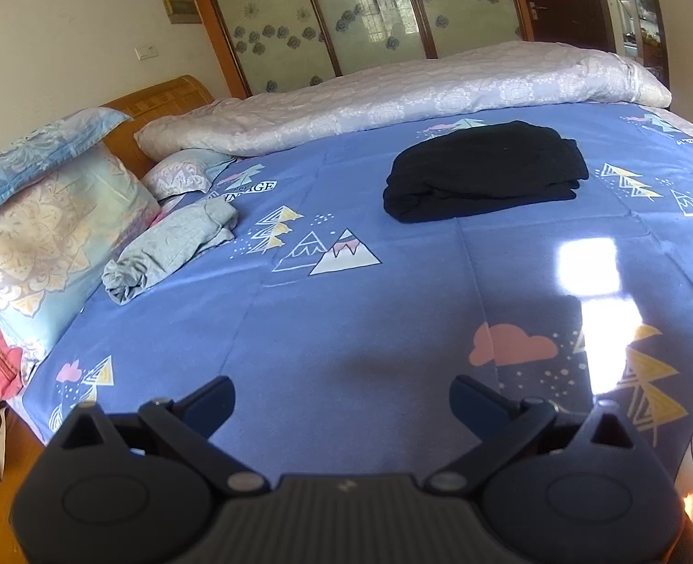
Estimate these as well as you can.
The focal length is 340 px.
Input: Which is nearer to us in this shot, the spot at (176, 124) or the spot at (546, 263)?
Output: The spot at (546, 263)
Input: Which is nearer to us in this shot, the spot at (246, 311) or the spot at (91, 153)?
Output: The spot at (246, 311)
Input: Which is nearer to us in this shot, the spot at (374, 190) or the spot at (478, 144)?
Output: The spot at (478, 144)
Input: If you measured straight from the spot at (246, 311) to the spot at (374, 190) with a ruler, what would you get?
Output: 26.6 centimetres
